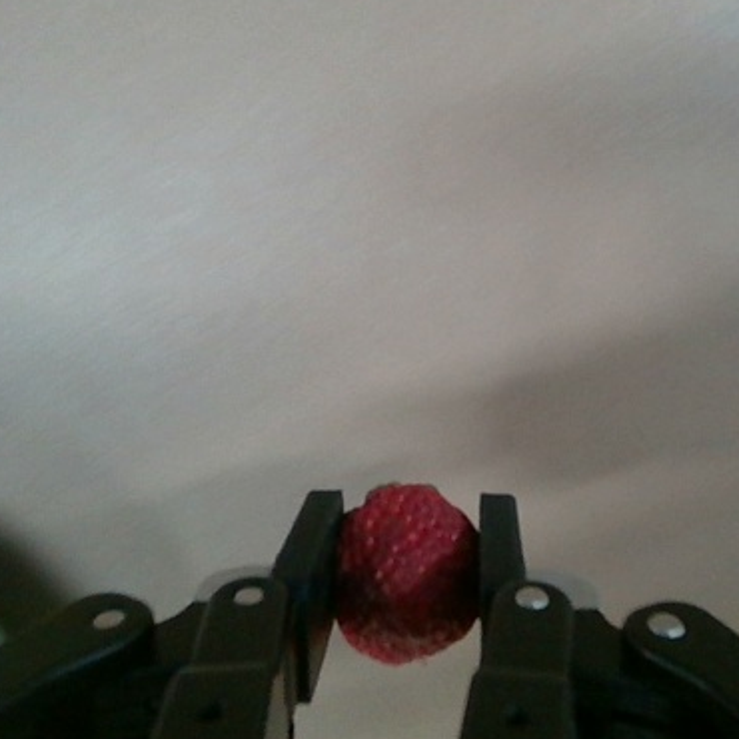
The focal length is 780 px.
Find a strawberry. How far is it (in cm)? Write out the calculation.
Position in the image: (404, 546)
Edge pixels: (406, 486), (406, 662)
Apparent size = 662 - 486 = 176 px
Real size ≈ 3.2 cm
Distance = focal length * real size / apparent size = 780 * 3.2 / 176 = 14.2 cm
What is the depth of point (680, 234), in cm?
20.7
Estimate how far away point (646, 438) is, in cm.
21.5
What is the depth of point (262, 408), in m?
0.218
